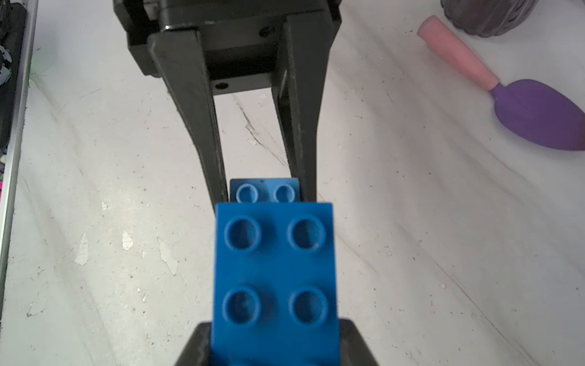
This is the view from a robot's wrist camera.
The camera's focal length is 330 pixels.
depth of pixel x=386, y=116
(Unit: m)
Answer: 0.382
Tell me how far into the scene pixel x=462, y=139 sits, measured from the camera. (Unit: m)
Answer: 0.375
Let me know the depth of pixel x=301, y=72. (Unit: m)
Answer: 0.143
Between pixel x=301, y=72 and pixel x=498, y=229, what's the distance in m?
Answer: 0.302
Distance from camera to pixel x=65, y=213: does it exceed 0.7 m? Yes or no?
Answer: No.
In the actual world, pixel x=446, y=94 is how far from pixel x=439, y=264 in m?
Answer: 0.179
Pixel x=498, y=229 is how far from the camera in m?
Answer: 0.352
